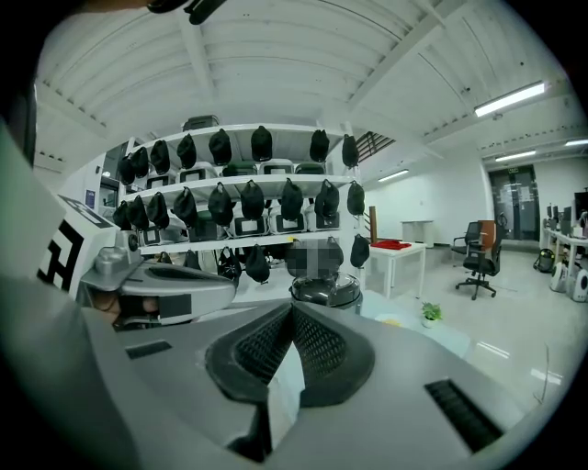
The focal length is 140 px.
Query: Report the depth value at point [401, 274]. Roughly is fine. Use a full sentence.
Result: In this image, the depth of point [401, 274] is roughly 8 feet.
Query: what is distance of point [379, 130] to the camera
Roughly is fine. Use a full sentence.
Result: The range from the camera to point [379, 130] is 6 feet.
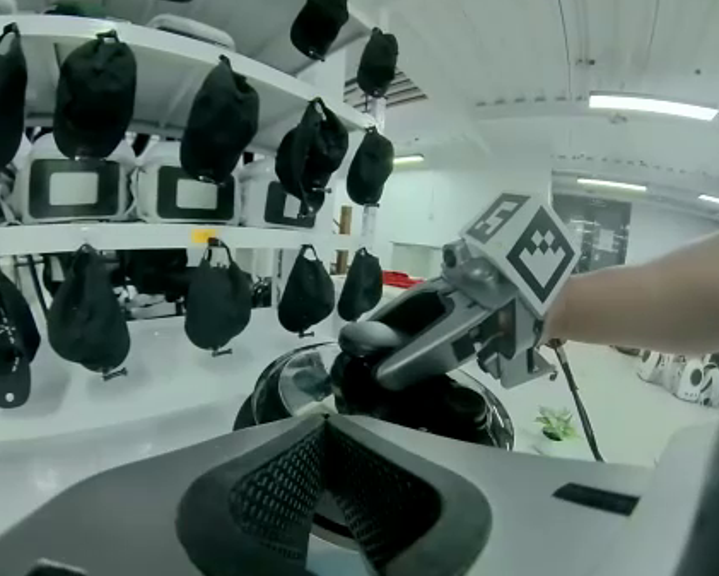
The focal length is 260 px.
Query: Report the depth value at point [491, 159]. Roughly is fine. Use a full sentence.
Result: In this image, the depth of point [491, 159] is roughly 13 feet.
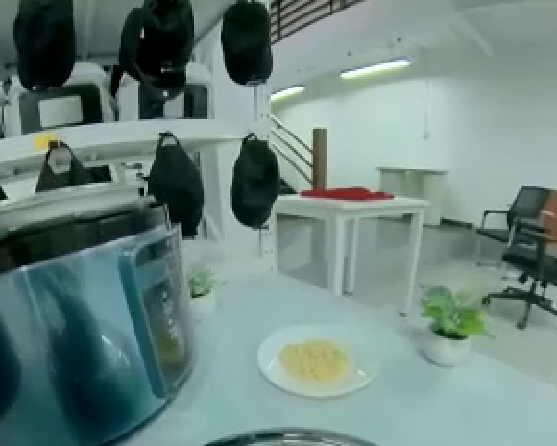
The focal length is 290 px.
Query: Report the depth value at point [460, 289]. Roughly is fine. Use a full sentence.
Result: In this image, the depth of point [460, 289] is roughly 7 feet.
